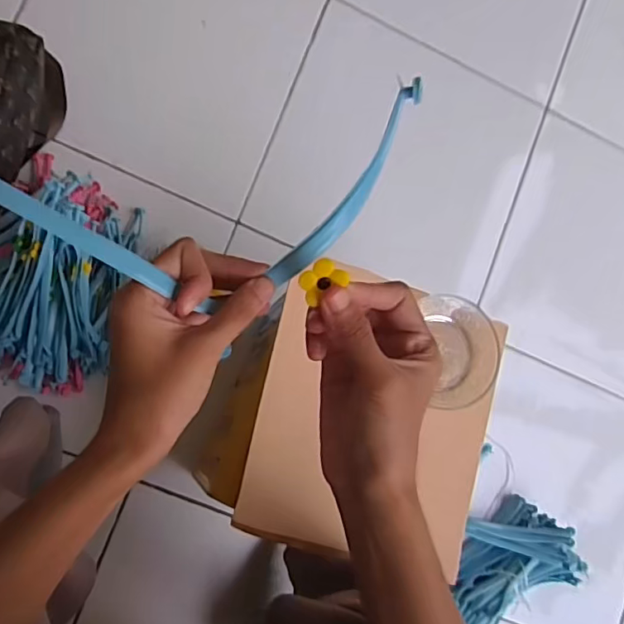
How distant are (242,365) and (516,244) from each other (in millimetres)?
924

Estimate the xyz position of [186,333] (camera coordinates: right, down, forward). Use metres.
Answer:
(-0.063, 0.012, 0.254)

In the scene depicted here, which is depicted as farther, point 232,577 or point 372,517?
point 232,577

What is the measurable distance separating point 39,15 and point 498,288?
1122 millimetres

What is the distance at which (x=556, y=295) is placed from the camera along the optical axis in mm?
1316

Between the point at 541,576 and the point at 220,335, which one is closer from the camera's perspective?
the point at 220,335

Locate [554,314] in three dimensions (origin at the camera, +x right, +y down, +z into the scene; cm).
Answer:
(53.0, 2.5, 132.1)

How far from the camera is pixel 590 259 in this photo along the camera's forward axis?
1.251 m

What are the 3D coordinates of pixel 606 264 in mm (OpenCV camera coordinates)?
(580, -78, 1220)

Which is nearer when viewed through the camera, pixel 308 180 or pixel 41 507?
pixel 41 507

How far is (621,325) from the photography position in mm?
1172

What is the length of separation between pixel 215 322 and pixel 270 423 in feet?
0.865

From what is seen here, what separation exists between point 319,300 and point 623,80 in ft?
3.798

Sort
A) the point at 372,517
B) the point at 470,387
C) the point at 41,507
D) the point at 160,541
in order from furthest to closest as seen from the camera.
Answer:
the point at 160,541
the point at 470,387
the point at 372,517
the point at 41,507

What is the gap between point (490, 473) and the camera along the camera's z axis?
0.833 metres

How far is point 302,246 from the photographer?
0.277 meters

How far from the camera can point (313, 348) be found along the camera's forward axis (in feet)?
0.925

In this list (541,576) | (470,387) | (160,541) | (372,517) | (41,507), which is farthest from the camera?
(541,576)

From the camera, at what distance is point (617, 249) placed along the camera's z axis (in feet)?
3.944

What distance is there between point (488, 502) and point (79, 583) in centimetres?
64.6

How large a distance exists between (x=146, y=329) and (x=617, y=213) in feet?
3.890

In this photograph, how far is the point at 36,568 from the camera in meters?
0.230

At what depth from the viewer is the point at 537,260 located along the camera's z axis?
135.5 cm
